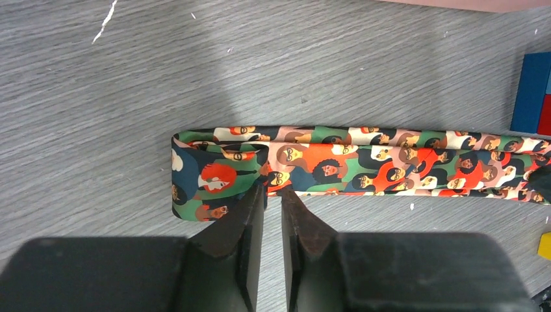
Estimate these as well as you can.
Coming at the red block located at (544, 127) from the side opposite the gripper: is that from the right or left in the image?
right
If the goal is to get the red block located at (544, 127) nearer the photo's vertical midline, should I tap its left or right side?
right
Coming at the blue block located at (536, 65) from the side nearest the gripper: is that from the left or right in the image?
left
